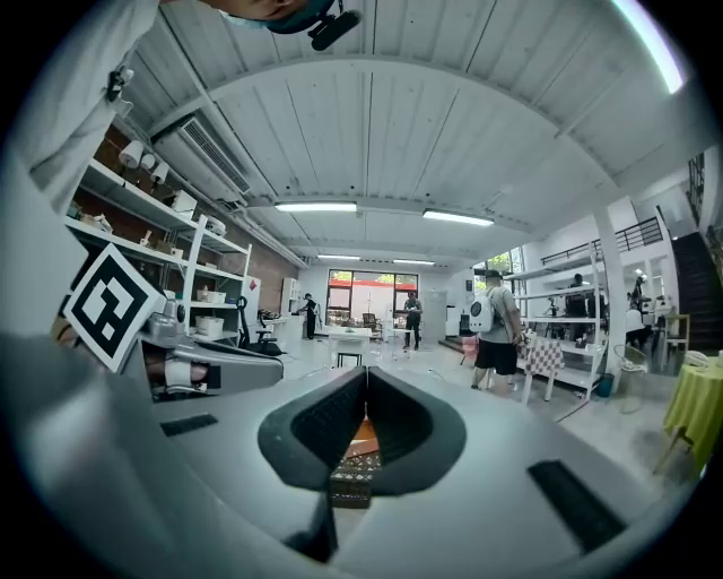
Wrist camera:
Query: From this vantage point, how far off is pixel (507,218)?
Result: 8.4ft.
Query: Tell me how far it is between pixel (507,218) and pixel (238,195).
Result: 15.1ft.
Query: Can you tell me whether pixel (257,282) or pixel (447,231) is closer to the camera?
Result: Pixel (257,282).
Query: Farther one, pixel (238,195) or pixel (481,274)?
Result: Pixel (481,274).
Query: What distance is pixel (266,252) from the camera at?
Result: 12.9ft.
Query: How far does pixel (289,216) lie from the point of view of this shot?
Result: 10.6ft.
